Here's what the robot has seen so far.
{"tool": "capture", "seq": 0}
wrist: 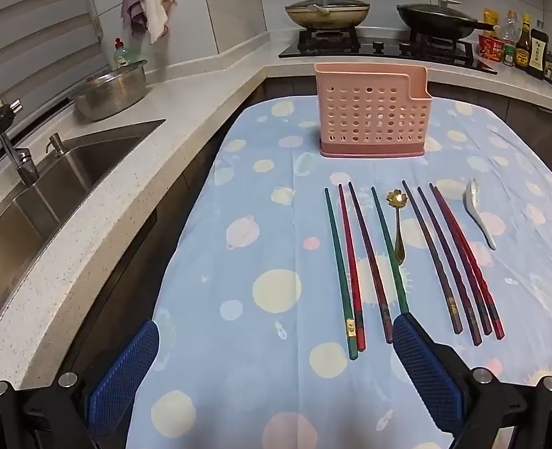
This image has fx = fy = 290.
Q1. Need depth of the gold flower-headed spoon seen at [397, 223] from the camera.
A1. Approx. 13.2 inches

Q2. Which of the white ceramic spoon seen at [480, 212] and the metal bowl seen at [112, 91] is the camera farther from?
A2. The metal bowl

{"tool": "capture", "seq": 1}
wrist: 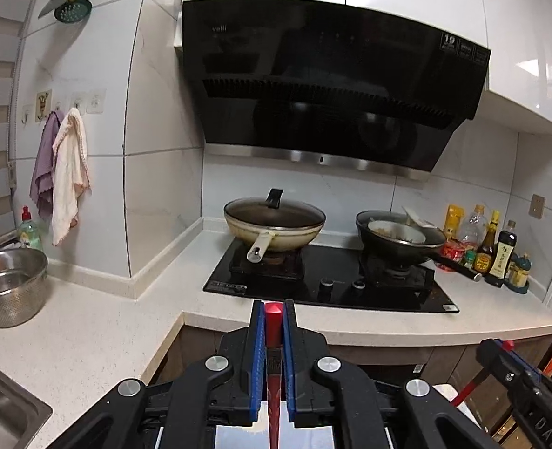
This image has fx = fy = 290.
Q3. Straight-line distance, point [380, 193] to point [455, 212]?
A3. Approx. 14.2 inches

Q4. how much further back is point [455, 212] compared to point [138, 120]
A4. Approx. 18.8 inches

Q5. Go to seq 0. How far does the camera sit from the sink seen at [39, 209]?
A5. Approx. 21.9 inches

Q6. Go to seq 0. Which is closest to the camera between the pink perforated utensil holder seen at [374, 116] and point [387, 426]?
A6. Point [387, 426]

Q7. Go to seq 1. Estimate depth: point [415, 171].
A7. Approx. 39.7 inches

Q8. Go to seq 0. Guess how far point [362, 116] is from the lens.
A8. Approx. 15.7 inches

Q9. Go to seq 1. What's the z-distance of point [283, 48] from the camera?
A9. Approx. 26.1 inches

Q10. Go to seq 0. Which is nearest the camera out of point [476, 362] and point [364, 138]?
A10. Point [476, 362]

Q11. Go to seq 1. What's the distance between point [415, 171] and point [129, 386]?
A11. Approx. 44.9 inches

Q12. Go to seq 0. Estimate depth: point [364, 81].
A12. Approx. 14.1 inches

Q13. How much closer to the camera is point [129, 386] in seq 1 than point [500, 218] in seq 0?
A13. 10.0 inches

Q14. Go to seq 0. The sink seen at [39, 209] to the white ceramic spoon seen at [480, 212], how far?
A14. Approx. 36.6 inches

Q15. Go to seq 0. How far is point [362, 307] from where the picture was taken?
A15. Approx. 10.4 inches

